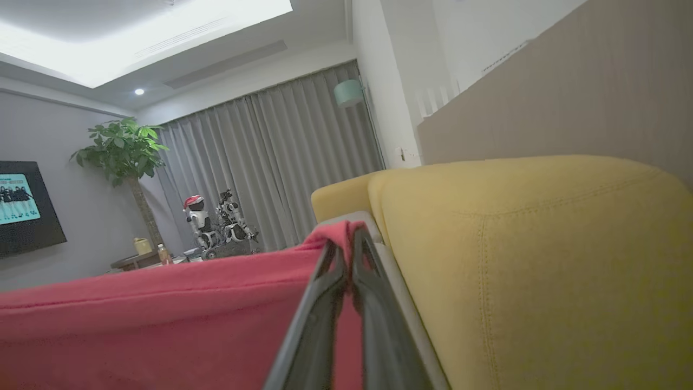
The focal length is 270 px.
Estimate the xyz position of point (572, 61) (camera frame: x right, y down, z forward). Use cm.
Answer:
(38.0, -26.2, 43.2)

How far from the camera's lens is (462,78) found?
1.353 meters

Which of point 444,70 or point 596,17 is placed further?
point 444,70

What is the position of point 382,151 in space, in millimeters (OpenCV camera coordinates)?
(419, -769, 3169)

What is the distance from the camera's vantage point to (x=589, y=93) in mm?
420

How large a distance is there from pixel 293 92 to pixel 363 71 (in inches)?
37.45

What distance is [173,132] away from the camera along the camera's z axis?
3532mm

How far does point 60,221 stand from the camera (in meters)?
2.229

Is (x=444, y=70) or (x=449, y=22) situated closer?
(x=449, y=22)

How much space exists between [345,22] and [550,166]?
340.3 centimetres

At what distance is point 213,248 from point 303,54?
262.3cm

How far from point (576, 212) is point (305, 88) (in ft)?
11.935

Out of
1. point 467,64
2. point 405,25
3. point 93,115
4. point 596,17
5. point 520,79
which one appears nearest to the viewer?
point 596,17

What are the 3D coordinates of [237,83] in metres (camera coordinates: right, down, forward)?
(-1.395, -1.707, 3.379)

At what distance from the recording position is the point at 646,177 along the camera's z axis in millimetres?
274

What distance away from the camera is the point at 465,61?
1.275 m

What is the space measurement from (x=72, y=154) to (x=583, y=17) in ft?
12.111

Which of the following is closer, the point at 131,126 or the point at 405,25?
the point at 405,25

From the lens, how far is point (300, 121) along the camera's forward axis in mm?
3466

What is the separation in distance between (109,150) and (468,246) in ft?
11.574

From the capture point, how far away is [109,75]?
8.329 feet

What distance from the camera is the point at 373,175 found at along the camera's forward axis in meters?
2.550

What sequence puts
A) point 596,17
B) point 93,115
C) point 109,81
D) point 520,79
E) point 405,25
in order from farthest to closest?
point 93,115 → point 109,81 → point 405,25 → point 520,79 → point 596,17
